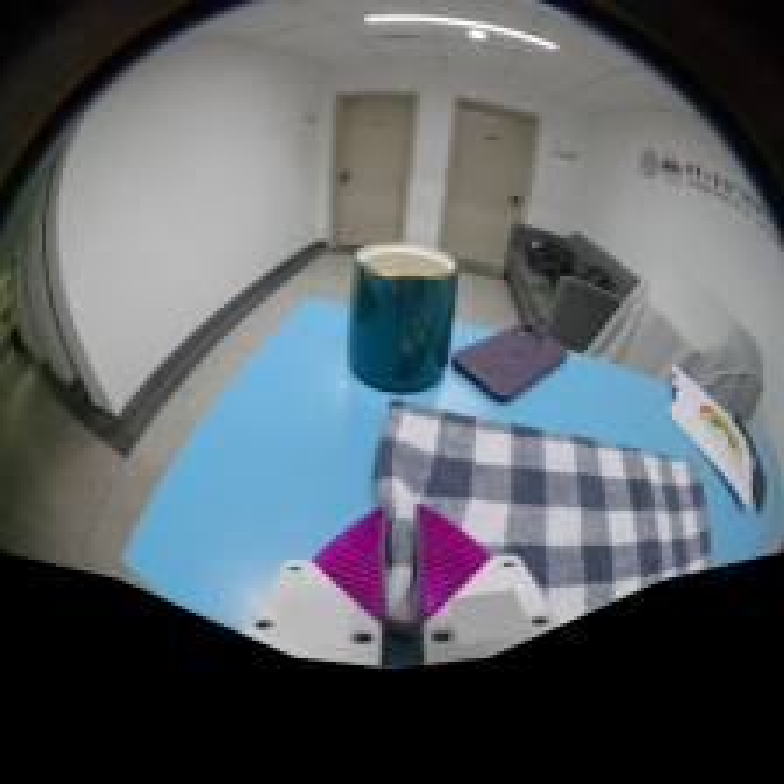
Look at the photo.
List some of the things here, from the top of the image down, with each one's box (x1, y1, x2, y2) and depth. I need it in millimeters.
beige door: [332, 94, 413, 245]; 2630 mm
beige door: [441, 102, 536, 270]; 2507 mm
gray sofa: [504, 224, 640, 350]; 1458 mm
black bag: [528, 238, 574, 287]; 2182 mm
teal ceramic mug: [350, 245, 458, 392]; 231 mm
purple smartphone: [452, 326, 567, 402]; 332 mm
checkered cloth: [374, 402, 710, 626]; 181 mm

